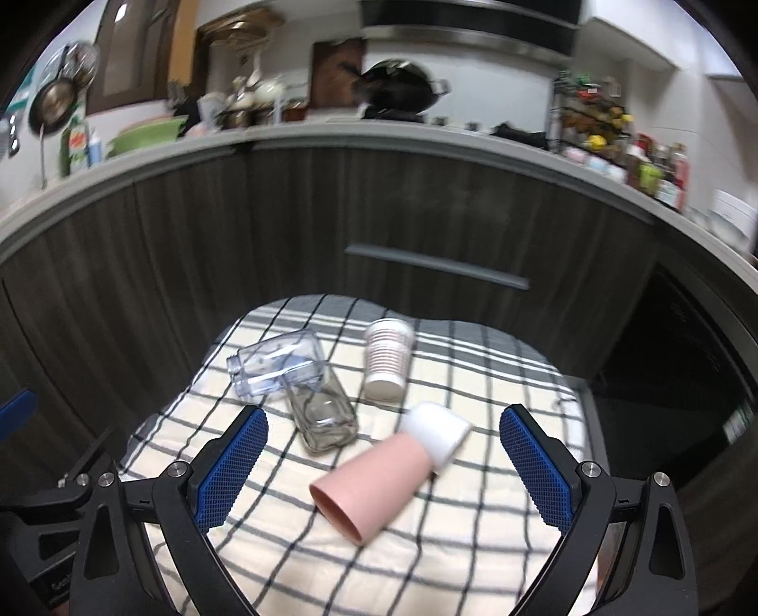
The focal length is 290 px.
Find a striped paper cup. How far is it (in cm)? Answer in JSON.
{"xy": [386, 357], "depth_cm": 36.6}
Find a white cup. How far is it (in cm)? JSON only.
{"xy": [438, 438], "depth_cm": 27.1}
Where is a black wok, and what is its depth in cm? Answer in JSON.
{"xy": [402, 87], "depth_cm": 71.1}
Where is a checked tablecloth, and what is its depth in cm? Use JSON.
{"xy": [473, 545], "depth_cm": 22.6}
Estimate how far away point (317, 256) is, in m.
0.97
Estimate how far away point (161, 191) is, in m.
0.53
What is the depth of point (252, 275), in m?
1.06
